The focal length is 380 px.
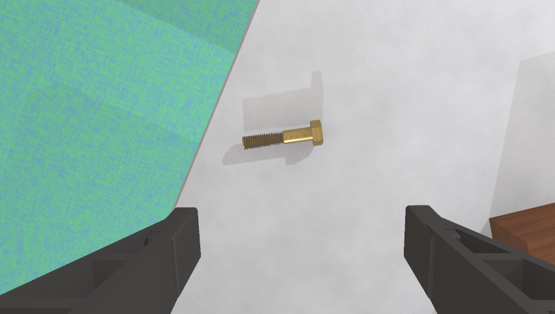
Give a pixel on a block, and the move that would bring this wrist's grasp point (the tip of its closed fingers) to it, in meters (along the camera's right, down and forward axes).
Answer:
[528,231], offset (0.157, 0.021, 0.113)

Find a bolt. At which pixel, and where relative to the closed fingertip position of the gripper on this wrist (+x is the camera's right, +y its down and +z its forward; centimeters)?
(286, 137), offset (-0.2, -4.1, 12.5)

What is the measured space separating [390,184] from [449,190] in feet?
0.14

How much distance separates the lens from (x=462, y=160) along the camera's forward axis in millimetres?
278

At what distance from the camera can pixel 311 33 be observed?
265 mm

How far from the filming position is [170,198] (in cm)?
101.5

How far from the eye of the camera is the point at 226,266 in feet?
0.97

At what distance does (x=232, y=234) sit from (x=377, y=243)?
0.11 metres

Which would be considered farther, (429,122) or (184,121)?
(184,121)

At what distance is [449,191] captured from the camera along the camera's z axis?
0.28m

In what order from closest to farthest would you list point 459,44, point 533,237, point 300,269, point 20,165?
point 533,237 → point 459,44 → point 300,269 → point 20,165

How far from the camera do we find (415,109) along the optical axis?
0.27 m

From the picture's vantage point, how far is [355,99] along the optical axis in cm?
27.2

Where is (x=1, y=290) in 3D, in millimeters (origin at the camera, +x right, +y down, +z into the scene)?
(-774, 376, 1075)

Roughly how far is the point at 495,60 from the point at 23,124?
1.08 meters

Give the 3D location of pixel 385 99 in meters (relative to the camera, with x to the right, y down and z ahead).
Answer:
(0.077, -0.041, 0.272)

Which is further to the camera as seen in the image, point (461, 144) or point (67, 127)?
point (67, 127)

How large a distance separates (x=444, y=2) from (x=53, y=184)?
1.05 metres

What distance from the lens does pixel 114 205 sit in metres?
1.02
